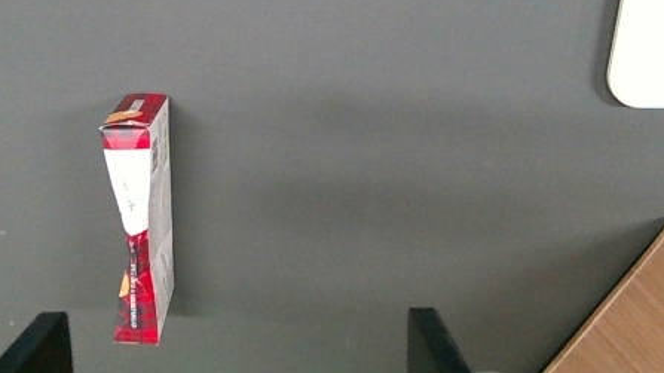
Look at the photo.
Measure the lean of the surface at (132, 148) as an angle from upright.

Around 81°.

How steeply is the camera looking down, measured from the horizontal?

Around 67°.

